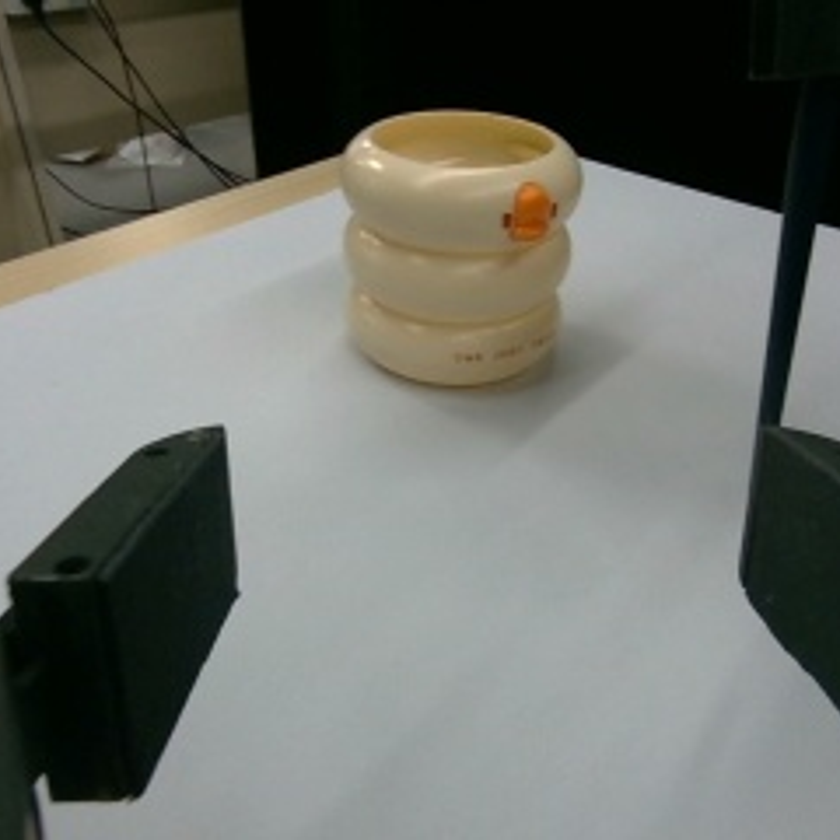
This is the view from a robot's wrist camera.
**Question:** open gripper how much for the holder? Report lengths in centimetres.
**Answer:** About 9.7 centimetres, judging by the image.

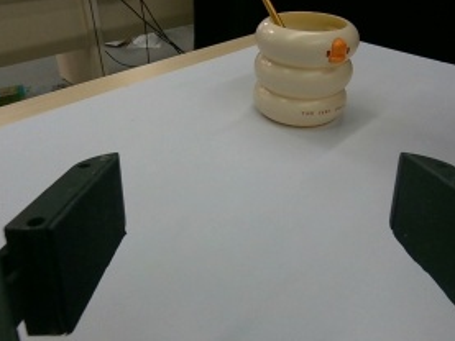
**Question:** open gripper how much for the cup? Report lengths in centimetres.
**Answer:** About 9.7 centimetres, judging by the image.

